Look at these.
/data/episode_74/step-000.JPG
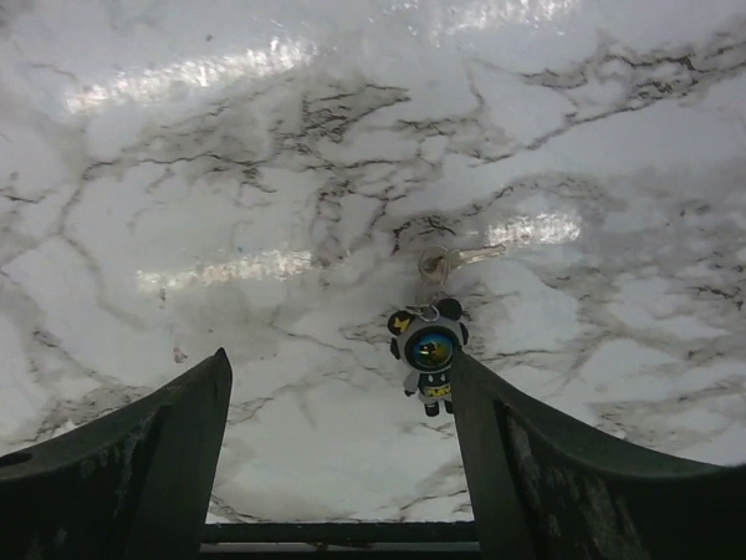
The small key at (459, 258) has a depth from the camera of 197 mm.
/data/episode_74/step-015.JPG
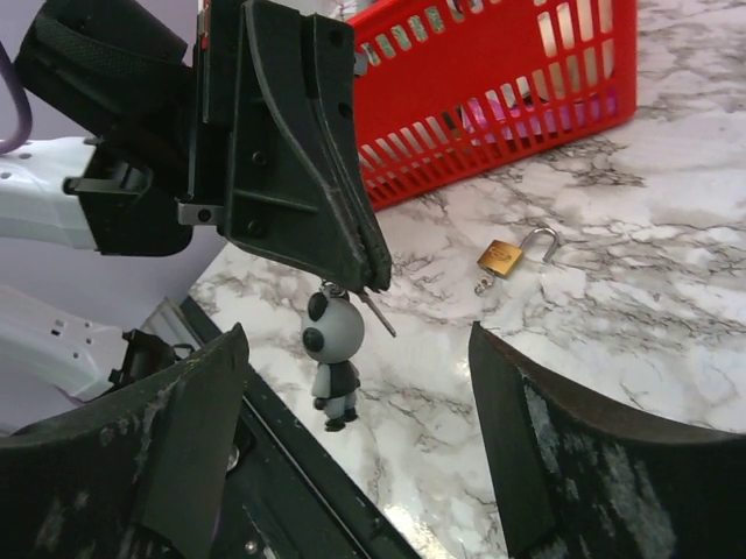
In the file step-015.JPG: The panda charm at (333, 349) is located 30 mm from the end effector's fingertips.
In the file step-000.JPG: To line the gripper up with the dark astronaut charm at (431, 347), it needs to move 35 mm to the right.
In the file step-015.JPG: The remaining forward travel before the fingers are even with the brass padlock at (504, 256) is 225 mm.
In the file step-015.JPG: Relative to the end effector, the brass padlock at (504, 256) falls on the right.
